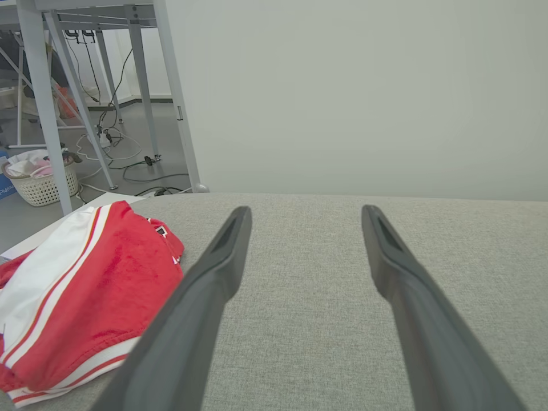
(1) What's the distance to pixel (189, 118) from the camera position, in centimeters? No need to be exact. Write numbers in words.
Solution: Sixty-nine centimetres
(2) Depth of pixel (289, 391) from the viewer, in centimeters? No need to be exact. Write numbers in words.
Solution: Twenty-one centimetres
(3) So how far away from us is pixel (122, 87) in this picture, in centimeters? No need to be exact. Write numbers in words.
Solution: Two hundred seventy-six centimetres
